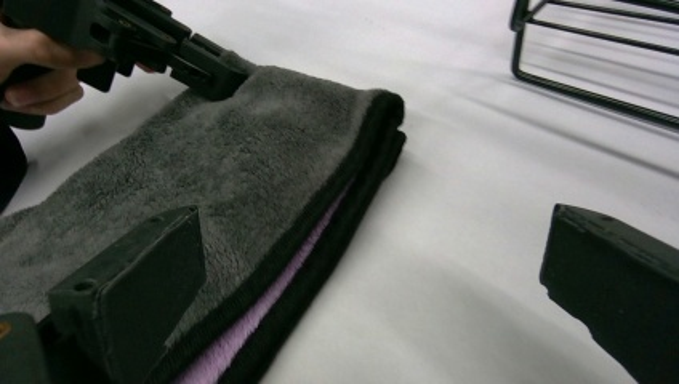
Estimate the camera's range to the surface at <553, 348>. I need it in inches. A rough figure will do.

4

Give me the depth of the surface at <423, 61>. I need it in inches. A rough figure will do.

8

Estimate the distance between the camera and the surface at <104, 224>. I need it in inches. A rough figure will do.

7

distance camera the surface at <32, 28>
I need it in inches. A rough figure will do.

7

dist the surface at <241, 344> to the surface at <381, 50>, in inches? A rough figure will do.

8

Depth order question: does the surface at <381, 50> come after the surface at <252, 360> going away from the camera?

yes

